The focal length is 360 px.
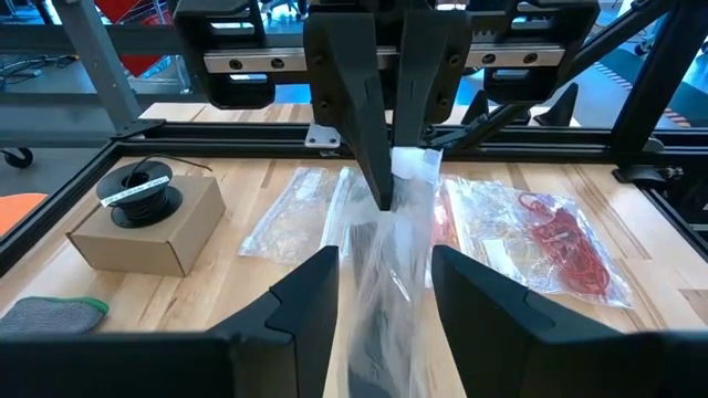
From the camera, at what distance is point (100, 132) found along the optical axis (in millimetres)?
1520

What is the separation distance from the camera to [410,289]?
0.398 ft

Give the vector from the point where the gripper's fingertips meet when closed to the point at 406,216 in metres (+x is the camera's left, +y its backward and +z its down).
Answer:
(-0.007, -0.014, -0.014)

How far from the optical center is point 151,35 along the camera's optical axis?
1.567 meters

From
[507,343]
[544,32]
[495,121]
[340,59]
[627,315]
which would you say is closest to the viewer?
[507,343]

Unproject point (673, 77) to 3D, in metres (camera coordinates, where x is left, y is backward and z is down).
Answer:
(-0.371, -0.415, -0.146)

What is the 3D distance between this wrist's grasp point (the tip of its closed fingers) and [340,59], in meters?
0.086

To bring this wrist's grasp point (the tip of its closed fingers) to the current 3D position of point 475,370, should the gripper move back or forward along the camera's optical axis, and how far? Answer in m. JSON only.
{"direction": "back", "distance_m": 0.031}

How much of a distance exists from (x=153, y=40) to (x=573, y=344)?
6.355ft

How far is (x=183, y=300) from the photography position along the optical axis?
13.41 inches

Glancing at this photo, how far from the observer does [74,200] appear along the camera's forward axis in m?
0.450

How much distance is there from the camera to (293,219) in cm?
42.1

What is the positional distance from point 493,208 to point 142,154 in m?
0.502

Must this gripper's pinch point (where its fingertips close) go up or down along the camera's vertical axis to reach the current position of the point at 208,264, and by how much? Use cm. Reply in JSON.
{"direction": "down", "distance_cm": 4.7}

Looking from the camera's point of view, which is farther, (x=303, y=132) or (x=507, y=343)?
(x=303, y=132)

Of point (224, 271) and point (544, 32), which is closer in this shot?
point (544, 32)

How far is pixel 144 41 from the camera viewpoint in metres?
1.578

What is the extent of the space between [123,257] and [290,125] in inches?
11.98

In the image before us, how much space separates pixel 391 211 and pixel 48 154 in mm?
2728

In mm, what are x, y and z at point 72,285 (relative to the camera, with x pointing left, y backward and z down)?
(284, -354, 84)

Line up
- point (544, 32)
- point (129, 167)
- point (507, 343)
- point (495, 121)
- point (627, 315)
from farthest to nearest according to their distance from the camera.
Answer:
1. point (495, 121)
2. point (129, 167)
3. point (627, 315)
4. point (544, 32)
5. point (507, 343)

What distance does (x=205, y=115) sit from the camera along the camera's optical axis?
630mm

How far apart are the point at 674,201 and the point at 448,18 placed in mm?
588

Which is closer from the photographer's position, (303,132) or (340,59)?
(340,59)

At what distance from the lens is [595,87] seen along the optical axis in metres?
2.669

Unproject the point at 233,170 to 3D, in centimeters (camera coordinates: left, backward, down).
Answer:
(17.3, -50.7, -4.4)

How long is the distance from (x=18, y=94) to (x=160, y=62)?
1.030 m
